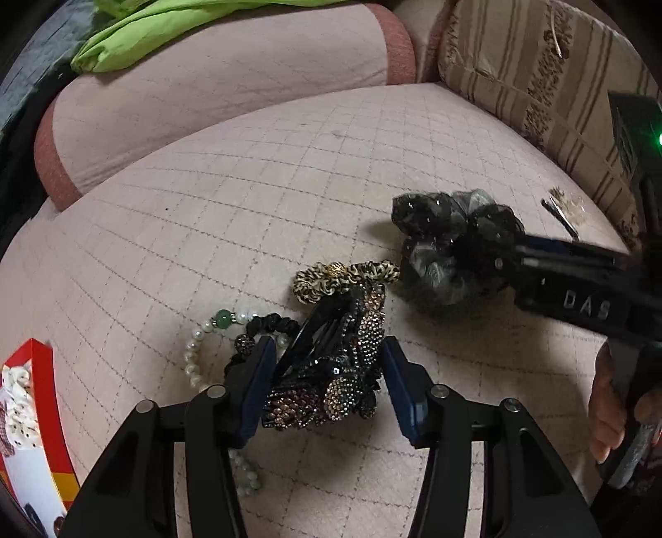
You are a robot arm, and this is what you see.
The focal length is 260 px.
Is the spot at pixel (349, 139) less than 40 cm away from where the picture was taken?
yes

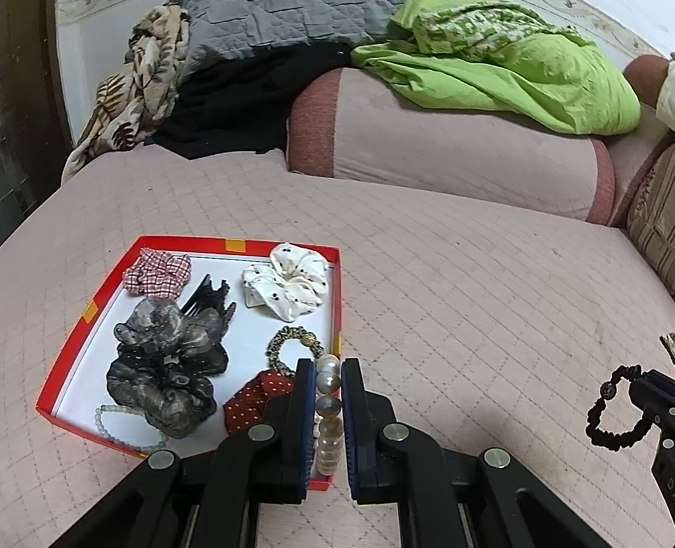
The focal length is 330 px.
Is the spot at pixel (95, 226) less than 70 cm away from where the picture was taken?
yes

